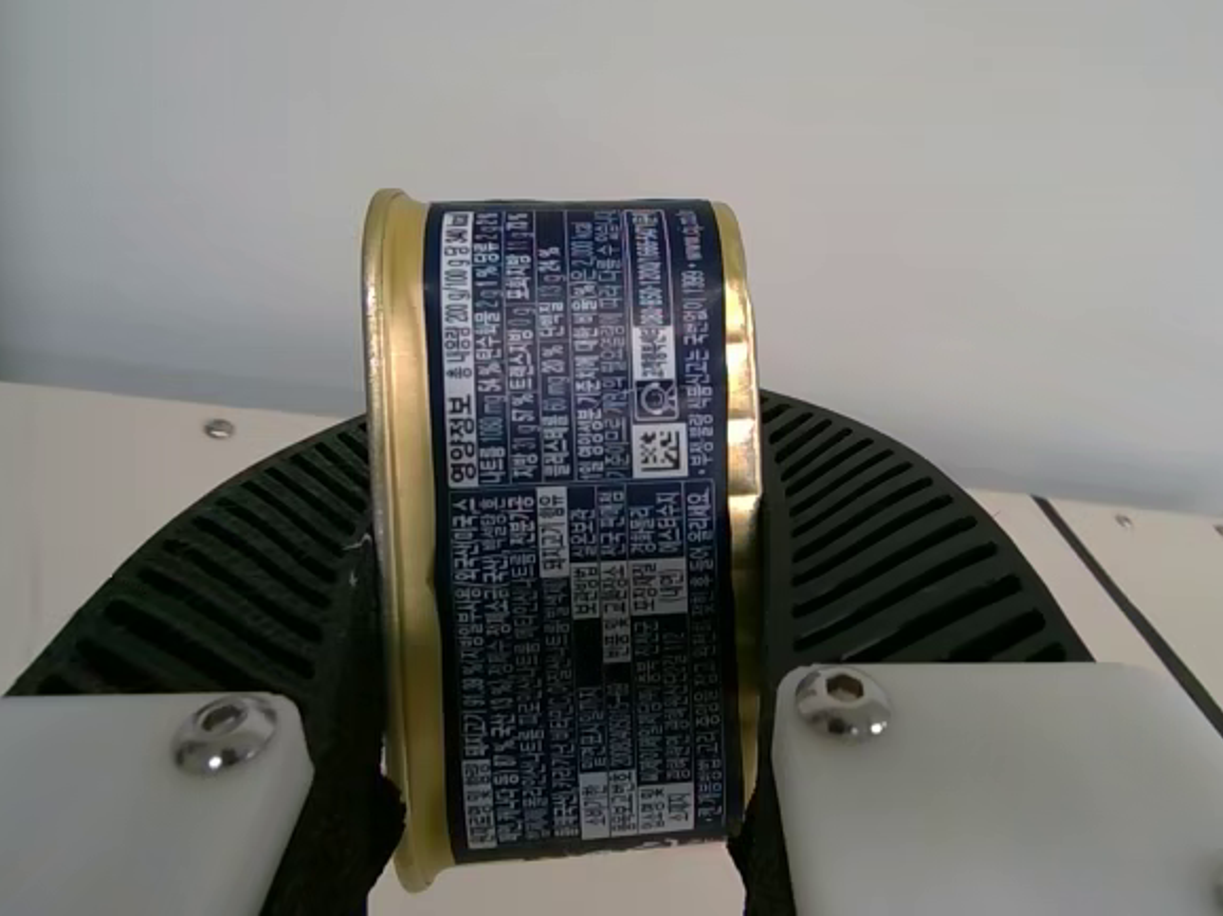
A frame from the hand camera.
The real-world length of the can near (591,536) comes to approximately eight centimetres.
